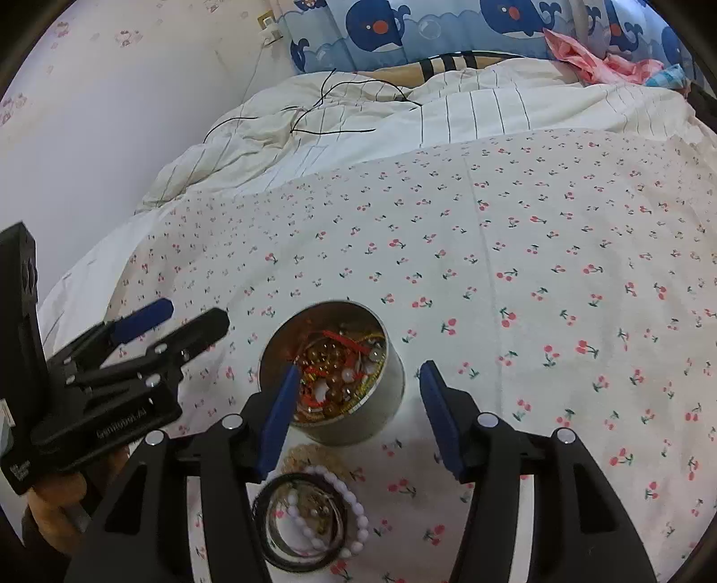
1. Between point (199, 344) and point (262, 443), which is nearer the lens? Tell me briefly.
Going with point (262, 443).
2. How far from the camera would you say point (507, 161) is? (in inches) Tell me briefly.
11.8 inches or so.
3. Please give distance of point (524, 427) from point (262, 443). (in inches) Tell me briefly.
approx 5.8 inches
